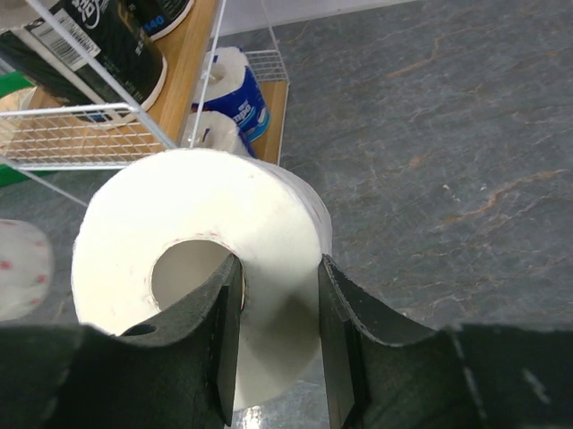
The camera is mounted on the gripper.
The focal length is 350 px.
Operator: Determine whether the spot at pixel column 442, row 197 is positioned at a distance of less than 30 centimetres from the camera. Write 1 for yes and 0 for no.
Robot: 0
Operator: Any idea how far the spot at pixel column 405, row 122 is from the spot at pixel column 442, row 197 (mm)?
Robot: 134 millimetres.
